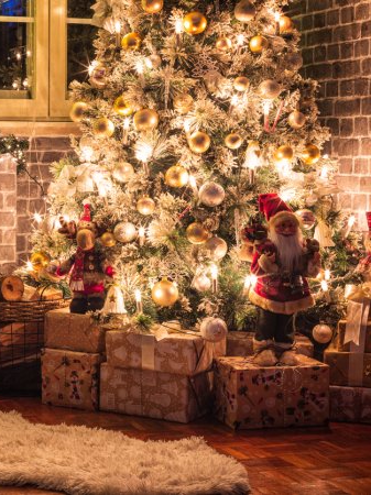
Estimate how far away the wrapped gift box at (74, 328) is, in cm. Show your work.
Edges: (43, 331), (105, 331)
Real size ≈ 28.7 cm
Apparent size = 105 − 43 = 62 px
Focal length ≈ 1110 px
Depth = focal length × real size / apparent size = 1110 × 28.7 / 62 = 513.8 cm
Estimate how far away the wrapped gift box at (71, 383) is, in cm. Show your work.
Edges: (71, 351), (71, 408)
Real size ≈ 26.6 cm
Apparent size = 408 − 351 = 57 px
Depth = focal length × real size / apparent size = 1110 × 26.6 / 57 = 518.0 cm
